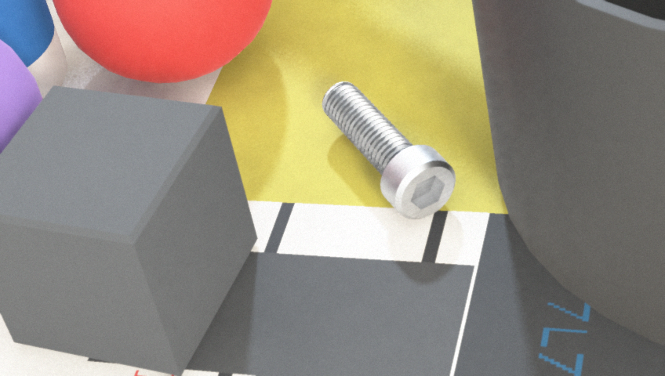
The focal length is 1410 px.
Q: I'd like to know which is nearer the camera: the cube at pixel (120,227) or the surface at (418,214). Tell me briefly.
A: The cube at pixel (120,227), by the look of it.
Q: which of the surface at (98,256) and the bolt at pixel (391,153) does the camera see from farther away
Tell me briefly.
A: Looks like the bolt at pixel (391,153).
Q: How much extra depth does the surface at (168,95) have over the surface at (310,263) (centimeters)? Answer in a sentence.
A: My estimate is 6.4 centimetres.
